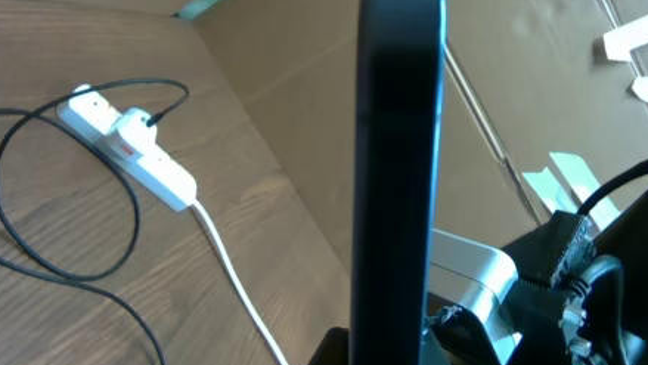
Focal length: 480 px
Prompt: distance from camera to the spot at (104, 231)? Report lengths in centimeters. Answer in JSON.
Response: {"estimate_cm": 56.6}

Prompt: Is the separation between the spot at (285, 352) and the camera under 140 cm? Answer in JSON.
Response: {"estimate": true}

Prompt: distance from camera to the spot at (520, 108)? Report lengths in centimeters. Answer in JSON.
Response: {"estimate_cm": 96.1}

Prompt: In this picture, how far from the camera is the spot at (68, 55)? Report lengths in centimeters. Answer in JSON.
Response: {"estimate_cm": 66.2}

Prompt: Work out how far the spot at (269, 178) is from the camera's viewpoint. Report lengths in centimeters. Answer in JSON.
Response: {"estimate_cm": 101.6}

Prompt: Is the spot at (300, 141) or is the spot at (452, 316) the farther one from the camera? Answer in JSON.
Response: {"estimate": "spot at (300, 141)"}

